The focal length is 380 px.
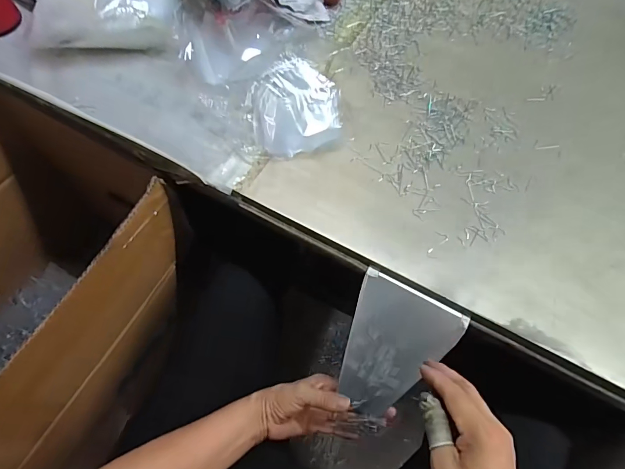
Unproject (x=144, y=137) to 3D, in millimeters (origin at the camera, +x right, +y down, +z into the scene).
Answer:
(-208, -120, 469)

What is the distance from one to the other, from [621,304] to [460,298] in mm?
177

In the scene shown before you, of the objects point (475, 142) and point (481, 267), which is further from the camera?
point (475, 142)

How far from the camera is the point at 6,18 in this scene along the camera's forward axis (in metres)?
0.539

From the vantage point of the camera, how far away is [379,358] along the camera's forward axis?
437mm

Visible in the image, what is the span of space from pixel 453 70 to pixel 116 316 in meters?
0.581

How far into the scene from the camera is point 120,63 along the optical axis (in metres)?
0.526

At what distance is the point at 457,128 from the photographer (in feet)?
1.649

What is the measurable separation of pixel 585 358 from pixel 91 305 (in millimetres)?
533

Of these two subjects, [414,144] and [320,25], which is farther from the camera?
[320,25]

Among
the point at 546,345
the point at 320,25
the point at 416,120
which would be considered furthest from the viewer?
the point at 320,25

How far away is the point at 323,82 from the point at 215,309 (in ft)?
1.116

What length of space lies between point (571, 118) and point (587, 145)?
45 mm

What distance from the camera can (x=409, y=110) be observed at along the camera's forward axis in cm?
51.5

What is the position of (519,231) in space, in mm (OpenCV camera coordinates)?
(241, -3, 441)

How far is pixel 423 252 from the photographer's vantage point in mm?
421

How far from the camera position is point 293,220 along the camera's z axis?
1.433 feet

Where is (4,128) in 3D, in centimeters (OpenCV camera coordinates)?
(-48.3, -16.6, 59.5)

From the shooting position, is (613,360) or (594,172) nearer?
(613,360)

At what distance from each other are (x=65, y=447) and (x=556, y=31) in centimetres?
95.3

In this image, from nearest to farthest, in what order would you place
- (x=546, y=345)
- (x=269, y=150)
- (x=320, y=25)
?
(x=546, y=345) → (x=269, y=150) → (x=320, y=25)

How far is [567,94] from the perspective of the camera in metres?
0.539

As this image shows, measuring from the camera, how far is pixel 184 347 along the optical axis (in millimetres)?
504
